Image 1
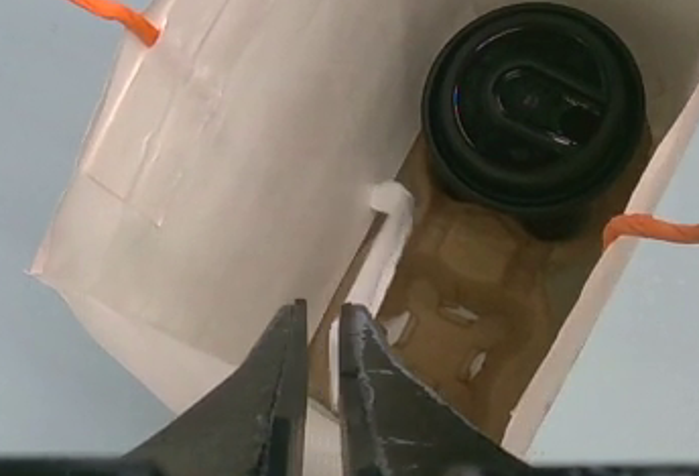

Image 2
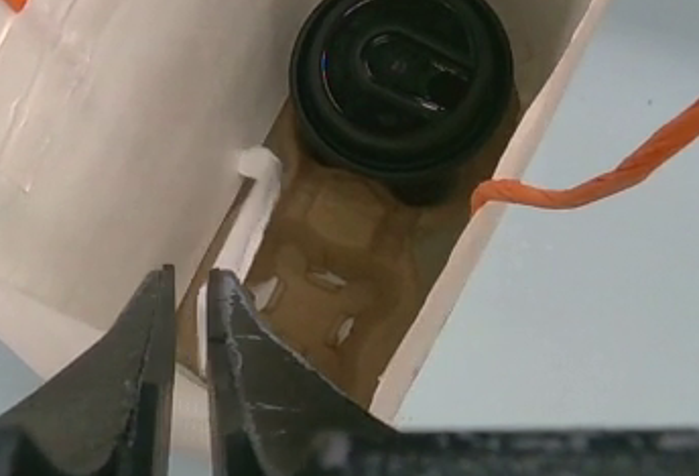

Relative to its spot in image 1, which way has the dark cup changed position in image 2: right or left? Left.
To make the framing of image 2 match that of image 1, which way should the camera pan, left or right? Left.
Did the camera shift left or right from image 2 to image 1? Left.
